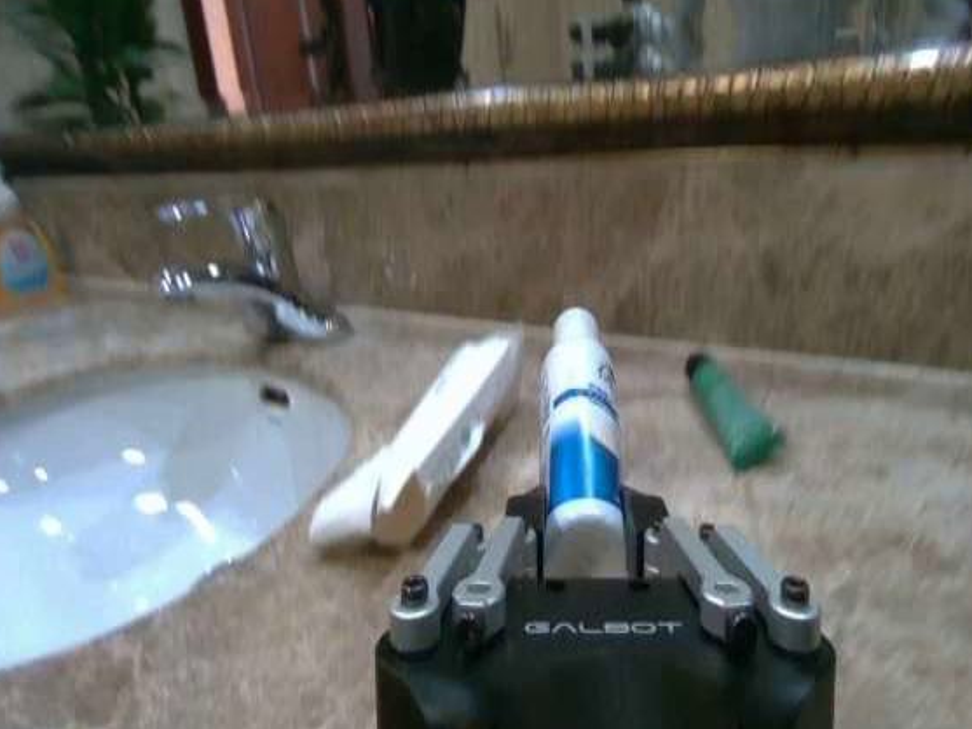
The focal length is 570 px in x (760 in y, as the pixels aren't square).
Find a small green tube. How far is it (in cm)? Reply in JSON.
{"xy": [749, 436], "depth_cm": 36.4}
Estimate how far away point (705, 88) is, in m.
0.445
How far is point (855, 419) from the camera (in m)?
0.398
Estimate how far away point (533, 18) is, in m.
2.764
